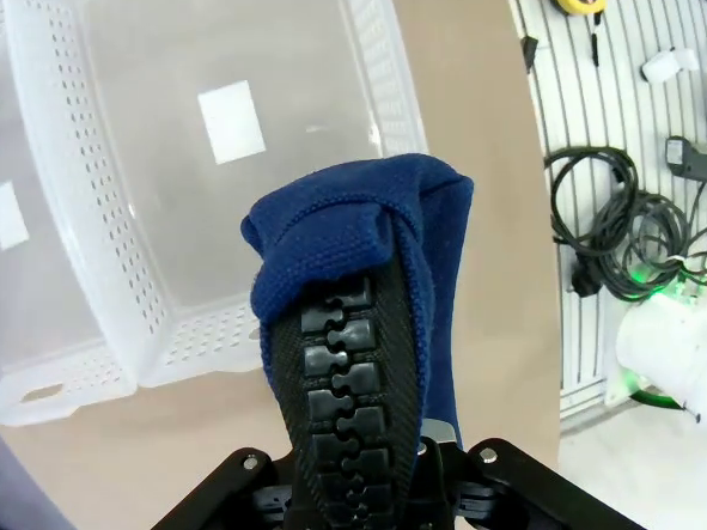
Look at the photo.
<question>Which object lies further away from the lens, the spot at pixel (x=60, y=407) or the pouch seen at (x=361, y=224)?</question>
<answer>the spot at pixel (x=60, y=407)</answer>
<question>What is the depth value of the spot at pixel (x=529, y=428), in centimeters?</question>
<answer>40.7 centimeters</answer>
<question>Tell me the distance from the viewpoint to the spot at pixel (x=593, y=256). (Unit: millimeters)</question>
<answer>472 millimeters</answer>
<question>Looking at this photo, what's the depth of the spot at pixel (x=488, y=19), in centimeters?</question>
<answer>27.5 centimeters</answer>
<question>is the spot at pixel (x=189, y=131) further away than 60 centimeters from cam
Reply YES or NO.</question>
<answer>NO</answer>
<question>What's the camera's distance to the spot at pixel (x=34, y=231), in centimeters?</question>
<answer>28.1 centimeters</answer>
